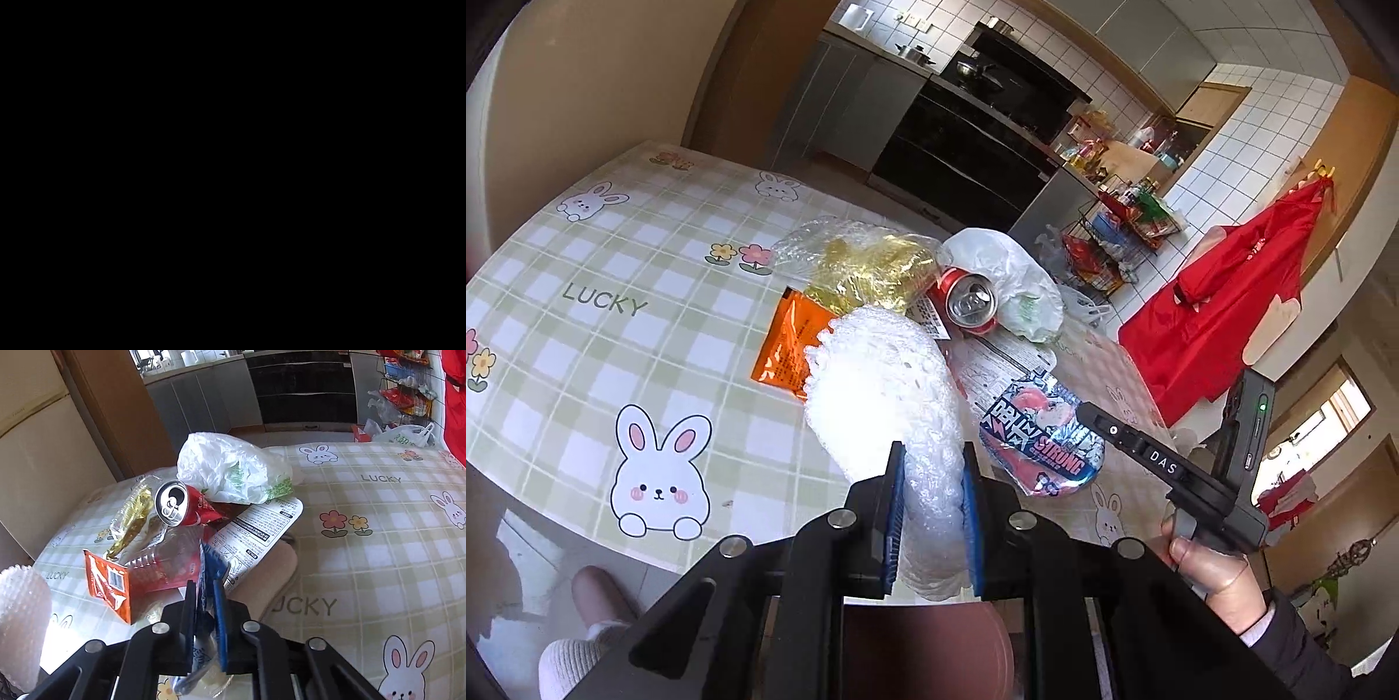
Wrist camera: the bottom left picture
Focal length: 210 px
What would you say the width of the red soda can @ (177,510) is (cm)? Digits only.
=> 6.8
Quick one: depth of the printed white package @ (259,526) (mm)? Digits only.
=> 236
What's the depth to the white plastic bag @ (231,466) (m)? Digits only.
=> 0.219
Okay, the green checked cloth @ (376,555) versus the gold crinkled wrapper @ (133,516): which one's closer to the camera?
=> green checked cloth
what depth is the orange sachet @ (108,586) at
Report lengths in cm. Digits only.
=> 26.8
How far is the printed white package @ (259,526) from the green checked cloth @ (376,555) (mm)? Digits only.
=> 159
